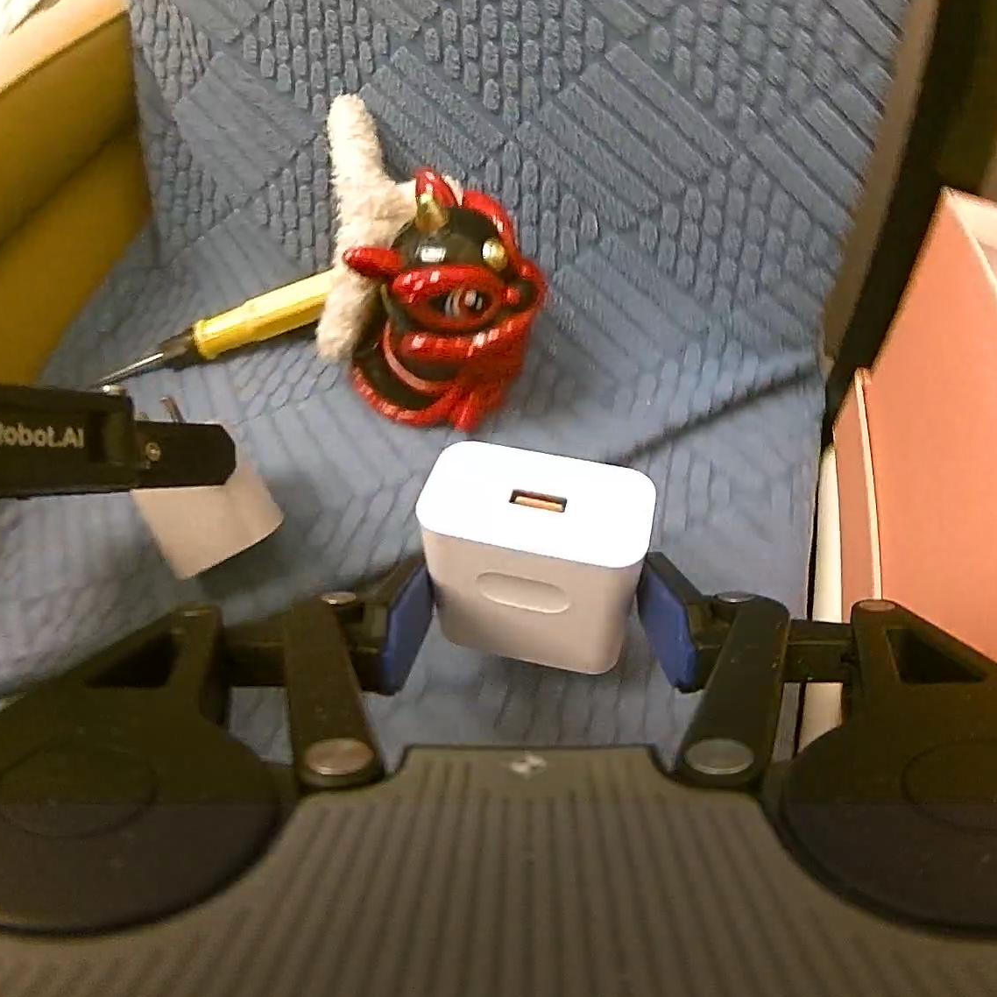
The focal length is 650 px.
1. If this photo were converted to a disparity image with closer points shown lighter, which would be lighter, the larger white charger block @ (537, 546) or the red lion figurine?
the larger white charger block
2. After a quarter turn clockwise of the image, which of the red lion figurine or the larger white charger block @ (537, 546) lies closer to the left edge?
the larger white charger block
